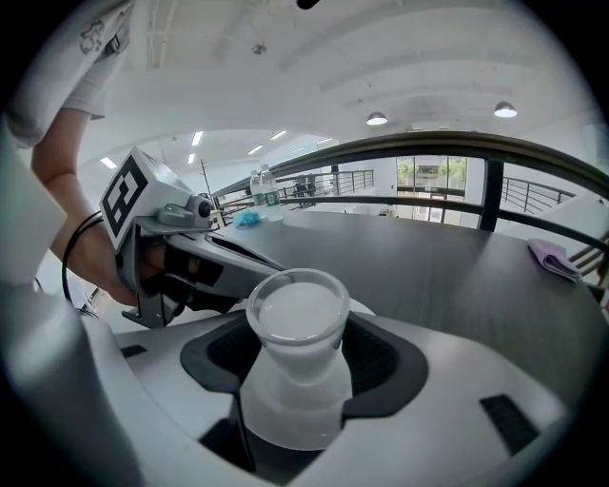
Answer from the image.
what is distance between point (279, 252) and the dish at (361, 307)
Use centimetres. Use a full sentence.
Point (279, 252) and the dish at (361, 307) sit about 23.6 centimetres from each other.
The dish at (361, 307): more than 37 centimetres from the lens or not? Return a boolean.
false
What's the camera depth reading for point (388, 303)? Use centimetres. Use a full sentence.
Point (388, 303) appears at a camera distance of 15.9 centimetres.
